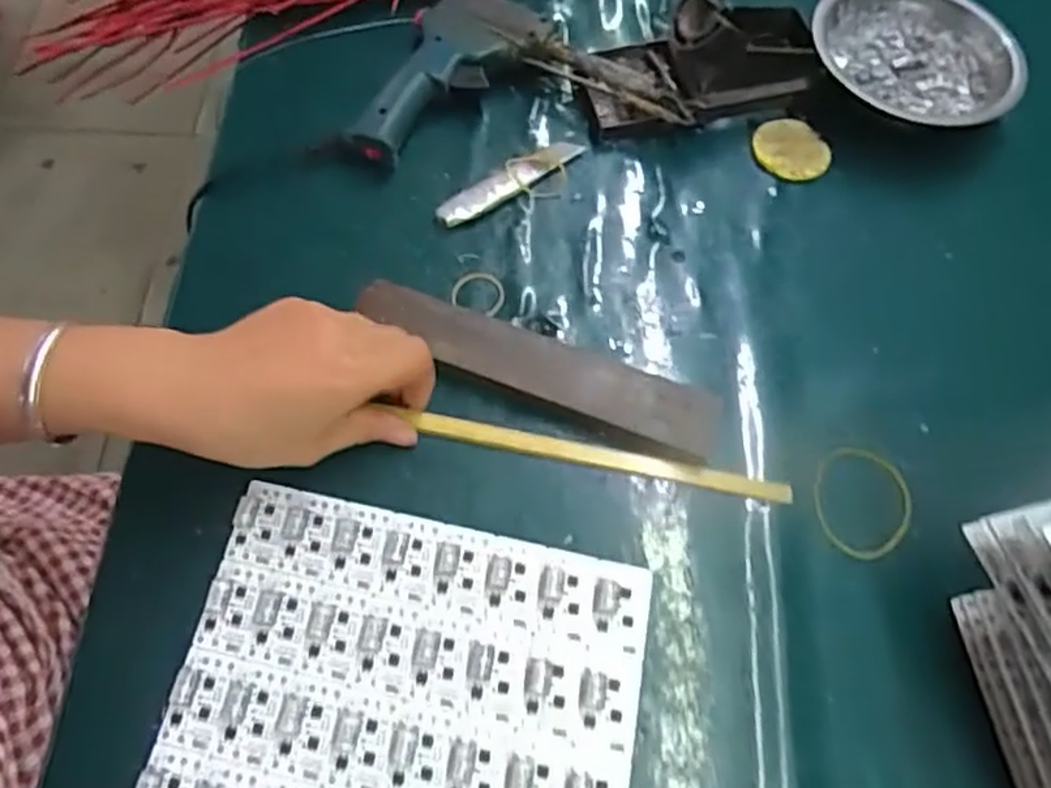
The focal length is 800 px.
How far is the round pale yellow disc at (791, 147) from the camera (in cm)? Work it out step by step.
Edge pixels: (751, 151), (831, 151)
Actual size ≈ 5.1 cm
Size in pixels = 831 - 751 = 80 px
Distance = focal length × actual size / size in pixels = 800 × 5.1 / 80 = 51.0 cm
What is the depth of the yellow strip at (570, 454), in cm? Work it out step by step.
Edge pixels: (398, 414), (791, 492)
Actual size ≈ 20.8 cm
Size in pixels = √((791 - 398)² + (492 - 414)²) = 401 px
Distance = focal length × actual size / size in pixels = 800 × 20.8 / 401 = 41.5 cm
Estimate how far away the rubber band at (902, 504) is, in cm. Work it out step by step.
Edge pixels: (862, 447), (862, 562)
Actual size ≈ 5.7 cm
Size in pixels = 562 - 447 = 115 px
Distance = focal length × actual size / size in pixels = 800 × 5.7 / 115 = 39.7 cm
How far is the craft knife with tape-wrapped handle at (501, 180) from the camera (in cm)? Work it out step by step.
Edge pixels: (437, 221), (576, 144)
Actual size ≈ 10.0 cm
Size in pixels = √((576 - 437)² + (221 - 144)²) = 159 px
Distance = focal length × actual size / size in pixels = 800 × 10.0 / 159 = 50.3 cm
